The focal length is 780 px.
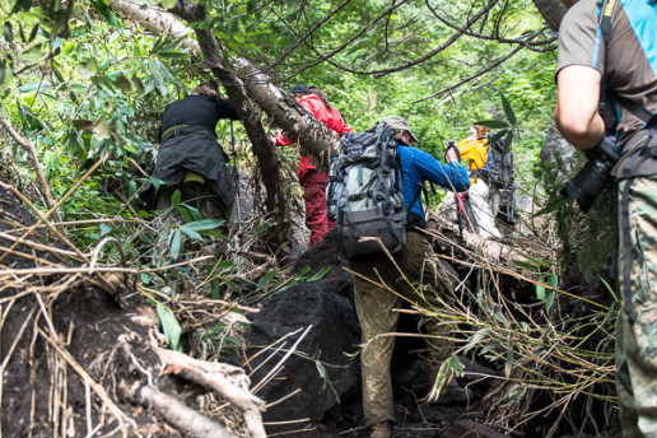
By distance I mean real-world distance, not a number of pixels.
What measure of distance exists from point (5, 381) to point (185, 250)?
8.49ft

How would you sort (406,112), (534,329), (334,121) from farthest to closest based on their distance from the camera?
(406,112), (334,121), (534,329)

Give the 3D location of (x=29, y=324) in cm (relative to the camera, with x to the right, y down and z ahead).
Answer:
(-95, 34, 253)

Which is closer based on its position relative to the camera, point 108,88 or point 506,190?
point 108,88

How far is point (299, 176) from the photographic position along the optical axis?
7250 millimetres

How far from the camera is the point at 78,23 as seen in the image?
331 cm

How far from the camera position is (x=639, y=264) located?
2.56 metres

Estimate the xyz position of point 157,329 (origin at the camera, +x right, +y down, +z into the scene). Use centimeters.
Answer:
(-58, 38, 269)

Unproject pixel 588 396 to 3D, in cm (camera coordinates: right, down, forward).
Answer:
(138, 94, 406)

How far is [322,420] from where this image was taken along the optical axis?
5.54m

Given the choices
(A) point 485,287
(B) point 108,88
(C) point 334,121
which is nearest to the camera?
(B) point 108,88

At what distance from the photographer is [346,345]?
6.05m

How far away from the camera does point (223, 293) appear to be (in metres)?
5.82

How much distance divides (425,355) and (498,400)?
153cm

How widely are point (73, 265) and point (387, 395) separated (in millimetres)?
3355

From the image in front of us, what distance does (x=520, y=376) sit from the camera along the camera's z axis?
4.54 m

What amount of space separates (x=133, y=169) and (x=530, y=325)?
131 inches

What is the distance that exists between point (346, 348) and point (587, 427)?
2242 millimetres

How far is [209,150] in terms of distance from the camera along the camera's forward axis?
606 cm

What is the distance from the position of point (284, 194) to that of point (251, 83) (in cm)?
134

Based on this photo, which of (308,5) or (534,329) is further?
(308,5)

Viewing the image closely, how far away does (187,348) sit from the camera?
2.96 meters
